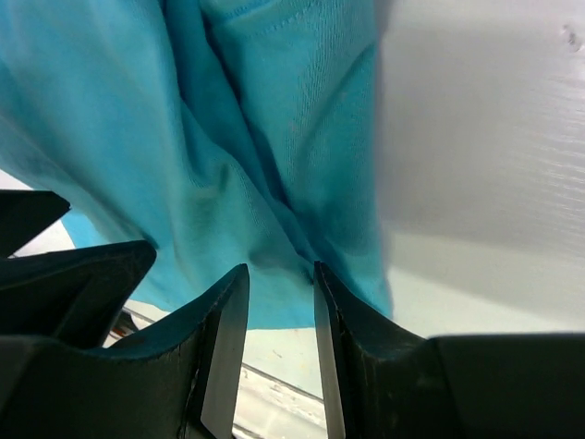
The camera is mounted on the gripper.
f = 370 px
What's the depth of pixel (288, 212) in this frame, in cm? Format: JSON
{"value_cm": 15.0}
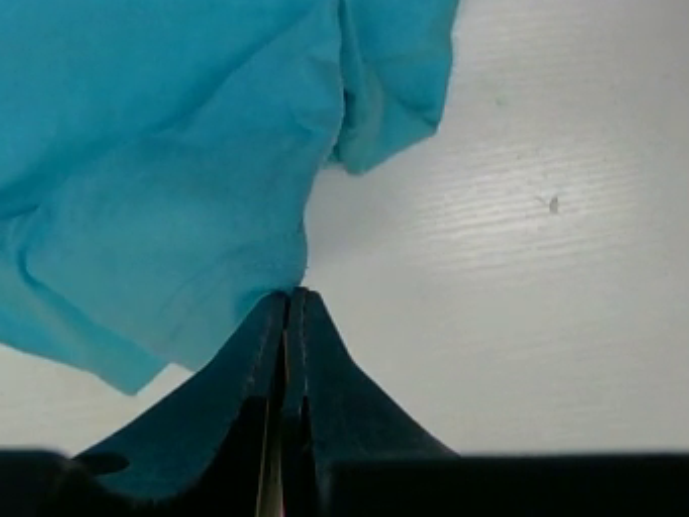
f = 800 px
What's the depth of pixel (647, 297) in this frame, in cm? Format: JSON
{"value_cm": 32.6}
